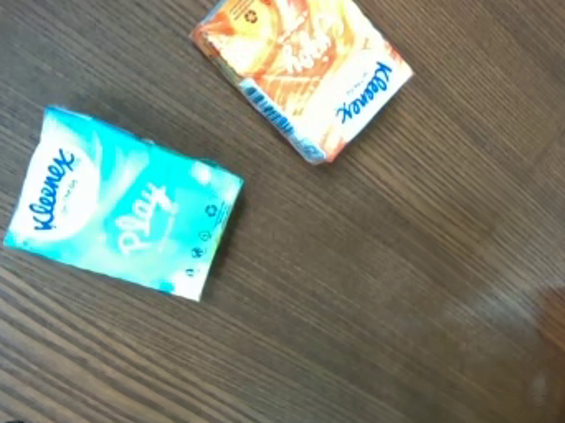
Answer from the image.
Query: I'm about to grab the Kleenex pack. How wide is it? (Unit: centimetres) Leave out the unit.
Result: 7.0
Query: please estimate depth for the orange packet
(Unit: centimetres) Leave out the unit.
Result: 20.4
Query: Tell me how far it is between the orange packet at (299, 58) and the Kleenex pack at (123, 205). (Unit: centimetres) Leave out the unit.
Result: 8.6
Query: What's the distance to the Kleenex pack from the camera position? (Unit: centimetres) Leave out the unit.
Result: 19.1
